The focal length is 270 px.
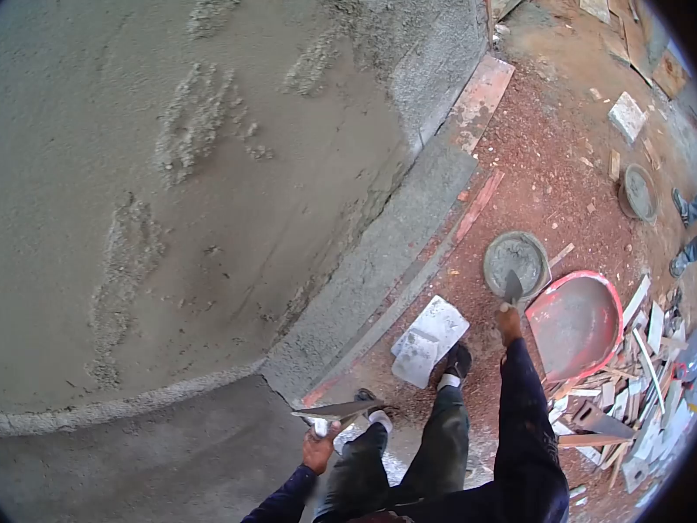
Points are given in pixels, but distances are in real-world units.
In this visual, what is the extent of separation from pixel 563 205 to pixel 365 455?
4.092 ft

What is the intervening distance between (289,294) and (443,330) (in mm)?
644

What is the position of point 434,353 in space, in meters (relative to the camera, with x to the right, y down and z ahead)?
(0.352, 0.368, 0.997)

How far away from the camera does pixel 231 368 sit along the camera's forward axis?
1081 mm

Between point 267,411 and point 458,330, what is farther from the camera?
point 267,411

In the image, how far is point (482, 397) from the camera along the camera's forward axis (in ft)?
3.252

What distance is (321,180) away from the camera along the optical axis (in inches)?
27.05

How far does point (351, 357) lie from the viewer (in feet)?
3.971

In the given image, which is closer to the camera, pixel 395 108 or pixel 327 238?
pixel 395 108

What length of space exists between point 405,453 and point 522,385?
106.1 centimetres

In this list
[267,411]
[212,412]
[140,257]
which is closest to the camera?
[140,257]

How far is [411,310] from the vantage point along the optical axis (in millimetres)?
1175

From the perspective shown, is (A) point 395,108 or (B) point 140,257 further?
(A) point 395,108

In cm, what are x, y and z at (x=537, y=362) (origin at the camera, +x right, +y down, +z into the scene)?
(84.1, 44.0, 89.0)

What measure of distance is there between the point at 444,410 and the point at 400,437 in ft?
2.260

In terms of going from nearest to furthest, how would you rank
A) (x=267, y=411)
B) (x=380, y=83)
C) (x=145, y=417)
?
(x=380, y=83) < (x=145, y=417) < (x=267, y=411)

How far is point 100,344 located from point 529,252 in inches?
53.26

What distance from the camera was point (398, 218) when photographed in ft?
3.692

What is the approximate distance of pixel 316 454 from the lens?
0.451 meters

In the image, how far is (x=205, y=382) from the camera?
3.173 feet

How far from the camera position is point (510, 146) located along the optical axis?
37.71 inches

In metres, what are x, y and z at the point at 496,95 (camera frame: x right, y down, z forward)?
(0.709, -0.749, 0.917)

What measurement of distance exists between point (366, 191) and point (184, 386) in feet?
3.429
